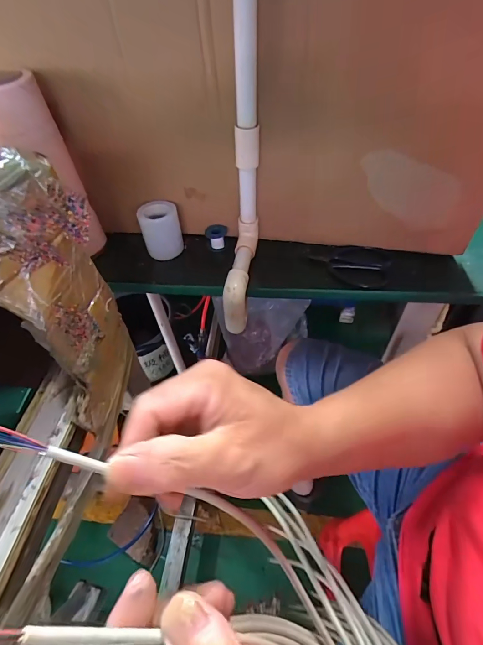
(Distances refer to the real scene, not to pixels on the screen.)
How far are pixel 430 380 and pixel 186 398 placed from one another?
0.21 metres

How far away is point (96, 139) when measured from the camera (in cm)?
41.3

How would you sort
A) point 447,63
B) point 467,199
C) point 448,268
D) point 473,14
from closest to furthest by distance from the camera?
point 473,14, point 447,63, point 467,199, point 448,268

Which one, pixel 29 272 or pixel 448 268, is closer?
pixel 29 272

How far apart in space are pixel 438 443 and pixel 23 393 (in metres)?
0.34

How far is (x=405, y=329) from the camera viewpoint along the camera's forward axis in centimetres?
64.4

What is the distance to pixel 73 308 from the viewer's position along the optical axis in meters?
0.30

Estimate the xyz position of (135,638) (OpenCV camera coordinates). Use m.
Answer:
(-0.042, 0.126, 0.141)

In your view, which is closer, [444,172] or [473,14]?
[473,14]

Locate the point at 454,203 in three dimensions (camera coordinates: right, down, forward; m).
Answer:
(0.246, -0.137, 0.406)

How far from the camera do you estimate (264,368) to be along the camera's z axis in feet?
3.58

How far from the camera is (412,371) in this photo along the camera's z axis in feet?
0.99

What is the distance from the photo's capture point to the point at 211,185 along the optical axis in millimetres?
442

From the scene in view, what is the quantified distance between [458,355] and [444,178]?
0.20m

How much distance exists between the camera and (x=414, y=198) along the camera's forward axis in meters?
0.41

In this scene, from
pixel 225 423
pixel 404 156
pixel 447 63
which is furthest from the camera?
pixel 404 156

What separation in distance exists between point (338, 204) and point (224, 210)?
0.479ft

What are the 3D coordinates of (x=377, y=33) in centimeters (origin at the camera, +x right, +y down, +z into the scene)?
(8.0, -16.9, 20.6)

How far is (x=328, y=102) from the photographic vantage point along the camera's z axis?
0.29 metres

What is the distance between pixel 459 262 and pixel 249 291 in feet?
0.89

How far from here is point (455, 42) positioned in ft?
0.79

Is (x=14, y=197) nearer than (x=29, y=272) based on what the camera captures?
Yes

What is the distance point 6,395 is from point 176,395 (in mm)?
190
